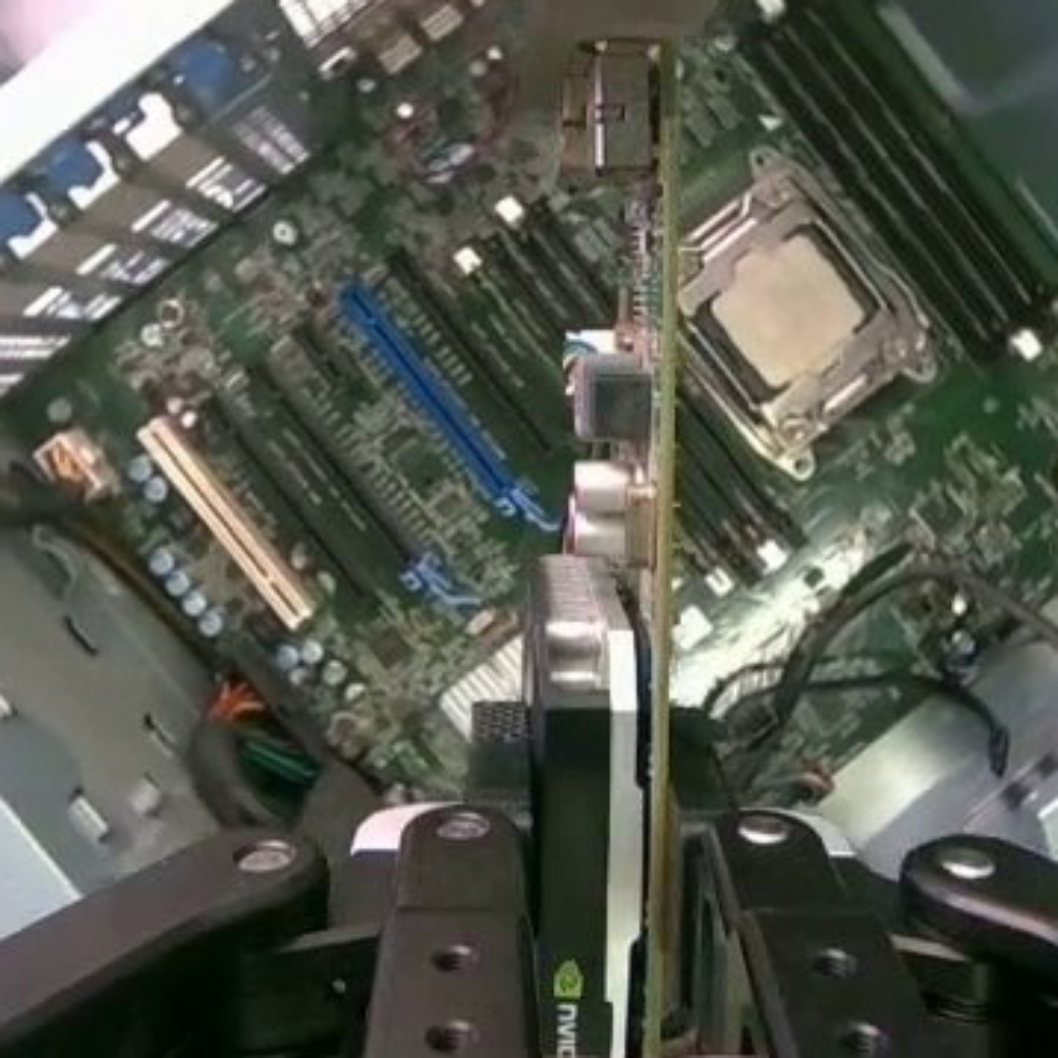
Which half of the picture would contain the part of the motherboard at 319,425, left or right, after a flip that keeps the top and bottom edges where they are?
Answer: Right
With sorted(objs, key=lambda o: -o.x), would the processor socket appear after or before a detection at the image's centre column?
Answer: Before
